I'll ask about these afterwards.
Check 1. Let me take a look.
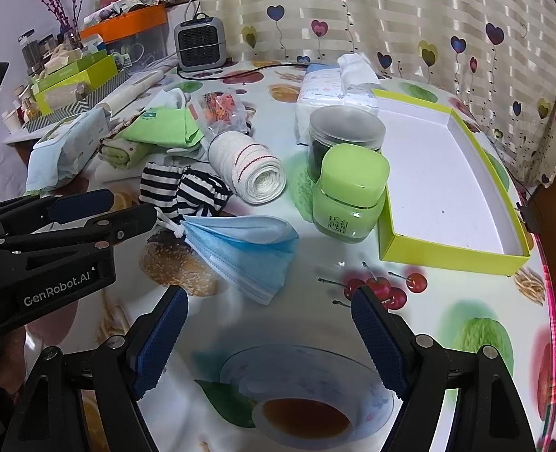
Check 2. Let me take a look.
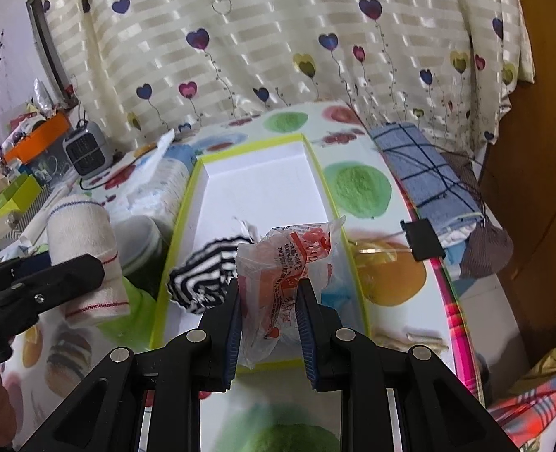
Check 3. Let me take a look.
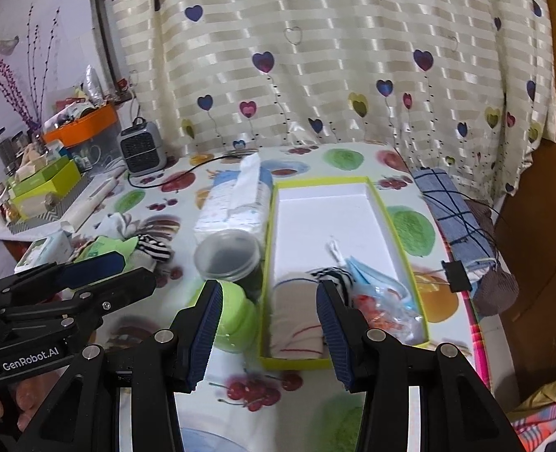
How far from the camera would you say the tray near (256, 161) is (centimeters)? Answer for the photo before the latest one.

34.8

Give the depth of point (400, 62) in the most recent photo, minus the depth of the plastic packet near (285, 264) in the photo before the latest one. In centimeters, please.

41.1

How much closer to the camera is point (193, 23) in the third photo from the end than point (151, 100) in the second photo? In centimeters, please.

15.1

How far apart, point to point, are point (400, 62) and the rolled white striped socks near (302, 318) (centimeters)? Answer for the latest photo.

67.9

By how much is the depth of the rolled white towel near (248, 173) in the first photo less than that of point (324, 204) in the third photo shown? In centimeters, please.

20.6

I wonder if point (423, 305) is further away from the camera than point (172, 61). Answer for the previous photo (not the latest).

No

